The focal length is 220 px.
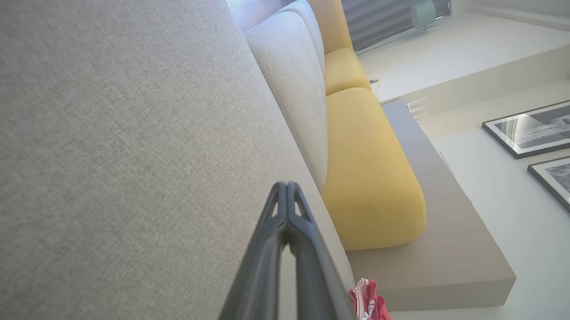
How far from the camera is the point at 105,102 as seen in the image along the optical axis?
0.432 ft

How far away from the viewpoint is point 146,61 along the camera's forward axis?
164mm

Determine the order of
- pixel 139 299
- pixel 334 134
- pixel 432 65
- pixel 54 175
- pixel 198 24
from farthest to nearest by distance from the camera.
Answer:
pixel 432 65 → pixel 334 134 → pixel 198 24 → pixel 139 299 → pixel 54 175

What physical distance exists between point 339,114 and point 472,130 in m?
1.101

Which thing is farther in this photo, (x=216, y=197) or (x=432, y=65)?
(x=432, y=65)

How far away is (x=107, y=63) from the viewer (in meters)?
0.137

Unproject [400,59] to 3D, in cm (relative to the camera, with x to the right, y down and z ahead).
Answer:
(130.9, -125.2, 243.2)

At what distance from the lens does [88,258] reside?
4.37 inches

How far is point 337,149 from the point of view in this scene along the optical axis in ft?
3.546

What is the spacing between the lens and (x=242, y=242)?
219 mm

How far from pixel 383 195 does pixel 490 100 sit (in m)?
1.784

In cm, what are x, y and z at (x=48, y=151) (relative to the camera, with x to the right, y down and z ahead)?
(-11.9, -0.9, 10.4)

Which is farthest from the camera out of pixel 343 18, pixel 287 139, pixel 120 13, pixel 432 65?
pixel 343 18

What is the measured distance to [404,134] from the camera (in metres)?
1.434

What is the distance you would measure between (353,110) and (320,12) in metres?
1.821

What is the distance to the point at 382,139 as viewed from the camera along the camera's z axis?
3.377ft

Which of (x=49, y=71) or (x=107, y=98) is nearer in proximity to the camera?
(x=49, y=71)

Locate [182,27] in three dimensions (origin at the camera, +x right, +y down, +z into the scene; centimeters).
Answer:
(-10.3, -14.2, 21.3)

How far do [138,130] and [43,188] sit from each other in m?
0.062

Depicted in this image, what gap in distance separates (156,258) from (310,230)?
122mm

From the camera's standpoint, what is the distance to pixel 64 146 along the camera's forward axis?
0.359 feet

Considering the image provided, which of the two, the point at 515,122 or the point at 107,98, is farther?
the point at 515,122

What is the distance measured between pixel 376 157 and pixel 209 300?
908 millimetres
